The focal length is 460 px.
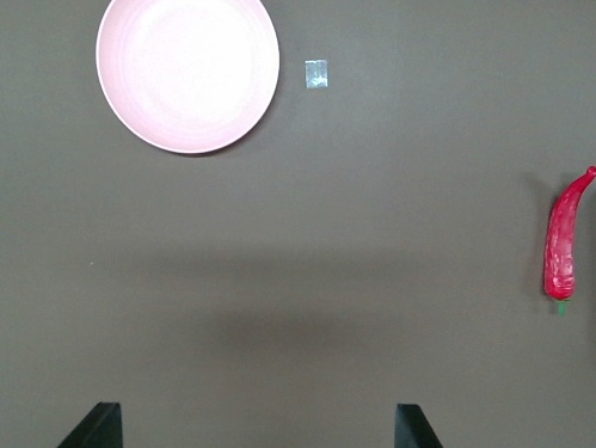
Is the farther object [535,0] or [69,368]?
[69,368]

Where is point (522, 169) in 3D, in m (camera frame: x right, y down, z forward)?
(0.261, -0.064, 0.543)

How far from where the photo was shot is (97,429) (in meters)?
0.128

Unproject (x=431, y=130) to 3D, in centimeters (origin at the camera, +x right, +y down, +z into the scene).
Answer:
(15.2, -10.6, 53.5)

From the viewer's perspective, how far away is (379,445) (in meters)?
0.586

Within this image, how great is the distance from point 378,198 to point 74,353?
420 mm

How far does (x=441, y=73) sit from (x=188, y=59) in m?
0.283

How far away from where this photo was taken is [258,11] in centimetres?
49.4

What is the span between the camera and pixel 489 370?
0.577 m

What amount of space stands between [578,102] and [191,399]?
0.582 metres

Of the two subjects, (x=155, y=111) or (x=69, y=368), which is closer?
(x=155, y=111)

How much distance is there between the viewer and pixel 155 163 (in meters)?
0.534

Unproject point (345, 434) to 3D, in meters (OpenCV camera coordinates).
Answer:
(0.061, 0.270, 0.585)

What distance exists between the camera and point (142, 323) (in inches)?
22.12

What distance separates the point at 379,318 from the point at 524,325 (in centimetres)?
18.1

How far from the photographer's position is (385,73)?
52.5cm

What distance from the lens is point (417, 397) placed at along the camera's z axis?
580mm

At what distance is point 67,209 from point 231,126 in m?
0.220

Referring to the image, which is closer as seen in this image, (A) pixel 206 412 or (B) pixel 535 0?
(B) pixel 535 0

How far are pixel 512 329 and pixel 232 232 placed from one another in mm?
364

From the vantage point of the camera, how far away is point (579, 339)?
57.4 cm
